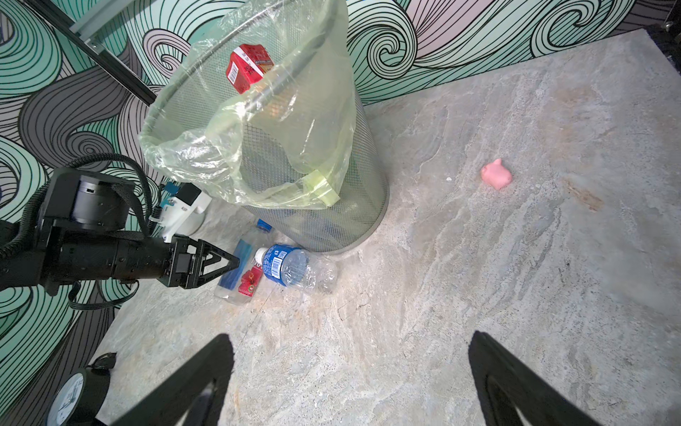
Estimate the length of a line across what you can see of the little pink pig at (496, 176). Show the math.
Real size ~ 3.9 cm
Opposite edges: (488, 164), (503, 187)
Size in the image = sqrt((503 - 488)**2 + (187 - 164)**2) = 27 px
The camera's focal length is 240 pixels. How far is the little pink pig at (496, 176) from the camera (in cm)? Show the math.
Depth = focal length * real size / size in the image = 240 * 3.9 / 27 = 34.7 cm
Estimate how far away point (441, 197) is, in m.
0.399
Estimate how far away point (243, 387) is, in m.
0.377
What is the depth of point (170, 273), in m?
0.337
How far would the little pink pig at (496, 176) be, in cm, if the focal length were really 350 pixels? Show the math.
Depth = focal length * real size / size in the image = 350 * 3.9 / 27 = 50.6 cm
